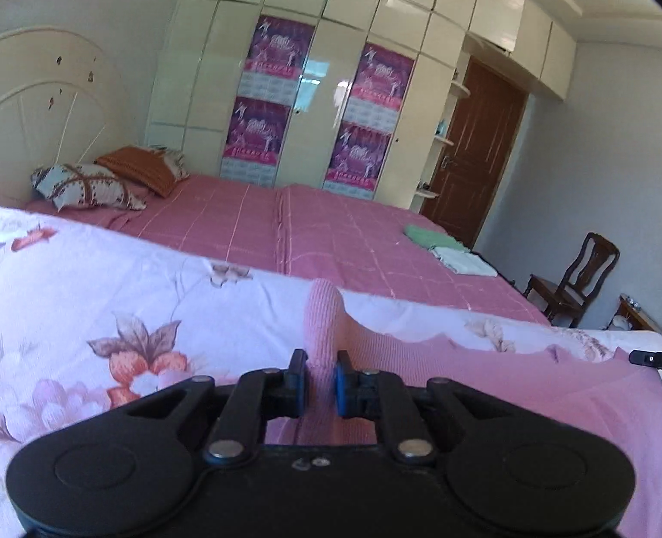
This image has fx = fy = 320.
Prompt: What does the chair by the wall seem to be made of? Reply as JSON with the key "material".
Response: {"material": "wood"}

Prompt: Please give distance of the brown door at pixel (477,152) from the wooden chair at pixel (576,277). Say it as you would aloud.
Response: one hundred fifty-five centimetres

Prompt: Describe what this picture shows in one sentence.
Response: A black gripper holds up part of a pink knitted garment on a white floral sheet, in a bedroom with a pink-covered bed, pale cabinets and a brown door behind it.

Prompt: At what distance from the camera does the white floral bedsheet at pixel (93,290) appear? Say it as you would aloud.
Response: eighteen centimetres

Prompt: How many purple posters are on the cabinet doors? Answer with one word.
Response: Four

